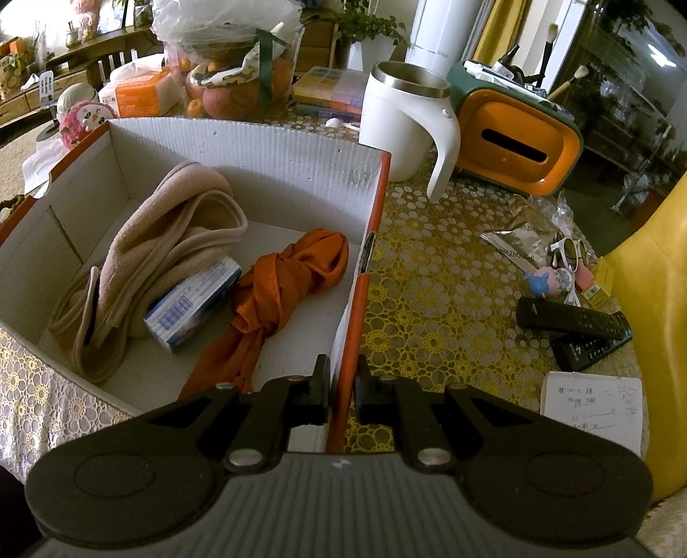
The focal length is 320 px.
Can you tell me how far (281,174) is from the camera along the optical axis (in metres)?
0.249

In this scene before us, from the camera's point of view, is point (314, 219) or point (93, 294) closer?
point (93, 294)

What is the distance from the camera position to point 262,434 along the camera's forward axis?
0.061m

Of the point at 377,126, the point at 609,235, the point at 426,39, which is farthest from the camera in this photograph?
the point at 609,235

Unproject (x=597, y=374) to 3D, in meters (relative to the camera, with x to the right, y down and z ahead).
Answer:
(0.275, 0.095, 0.252)

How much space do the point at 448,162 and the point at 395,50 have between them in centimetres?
147.2

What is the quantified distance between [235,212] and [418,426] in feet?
0.712

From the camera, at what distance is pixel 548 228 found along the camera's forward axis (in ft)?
1.037

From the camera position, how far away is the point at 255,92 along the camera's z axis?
372 millimetres

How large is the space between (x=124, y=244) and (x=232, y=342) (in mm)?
98

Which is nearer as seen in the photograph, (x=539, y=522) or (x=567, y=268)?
(x=539, y=522)

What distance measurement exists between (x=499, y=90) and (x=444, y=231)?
181mm

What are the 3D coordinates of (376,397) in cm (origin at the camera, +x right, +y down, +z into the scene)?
(1.0, 3.2, 8.9)

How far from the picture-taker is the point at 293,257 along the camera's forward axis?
23.9 cm

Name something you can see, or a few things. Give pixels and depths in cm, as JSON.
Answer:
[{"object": "box", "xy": [363, 295], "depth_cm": 13.3}]

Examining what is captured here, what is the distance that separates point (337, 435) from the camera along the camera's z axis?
0.327 ft

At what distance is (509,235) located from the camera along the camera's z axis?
323mm

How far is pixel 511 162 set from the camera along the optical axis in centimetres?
35.4
